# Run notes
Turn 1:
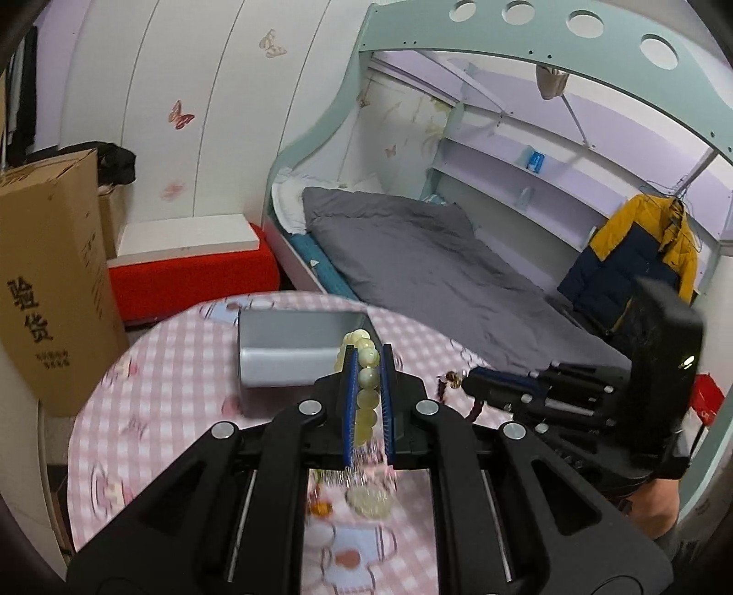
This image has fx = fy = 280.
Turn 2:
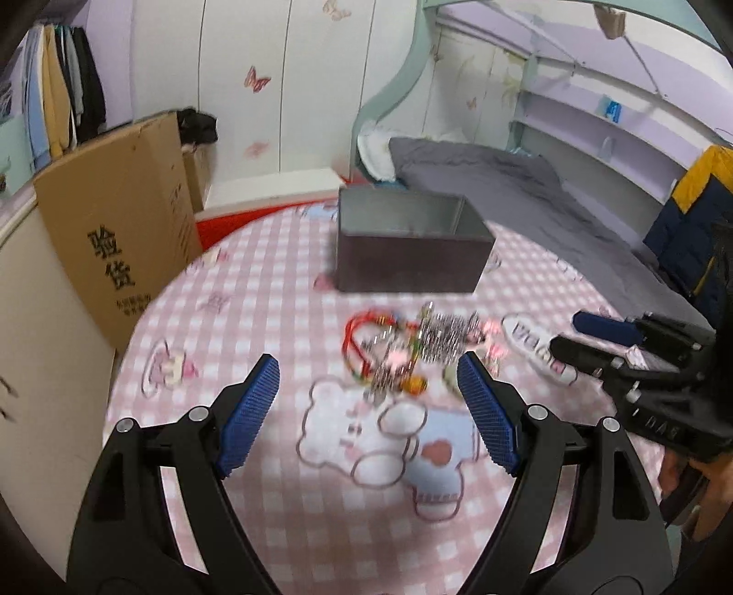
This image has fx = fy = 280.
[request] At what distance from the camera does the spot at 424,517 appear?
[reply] 12.2 centimetres.
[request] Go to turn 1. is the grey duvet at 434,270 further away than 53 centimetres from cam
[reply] Yes.
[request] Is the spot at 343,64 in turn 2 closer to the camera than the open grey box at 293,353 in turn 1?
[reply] No.
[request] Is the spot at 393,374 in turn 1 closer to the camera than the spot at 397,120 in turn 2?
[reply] Yes.
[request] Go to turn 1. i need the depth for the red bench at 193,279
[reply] 97.2 centimetres.
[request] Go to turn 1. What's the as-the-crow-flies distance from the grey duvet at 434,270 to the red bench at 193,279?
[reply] 96.0 centimetres.
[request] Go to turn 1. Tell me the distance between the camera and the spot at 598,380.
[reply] 14.2 centimetres.
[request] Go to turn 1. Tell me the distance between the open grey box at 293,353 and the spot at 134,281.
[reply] 92.6 centimetres.
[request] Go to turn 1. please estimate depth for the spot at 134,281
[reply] 79.1 centimetres.
